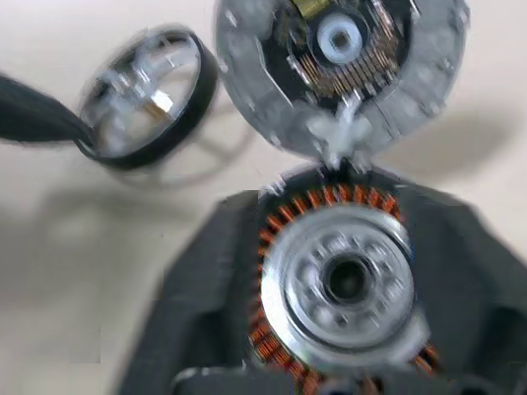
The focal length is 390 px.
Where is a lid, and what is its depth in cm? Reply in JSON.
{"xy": [343, 16], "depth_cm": 14.3}
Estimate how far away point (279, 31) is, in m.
0.143
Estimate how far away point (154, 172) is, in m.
0.214
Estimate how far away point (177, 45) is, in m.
0.211
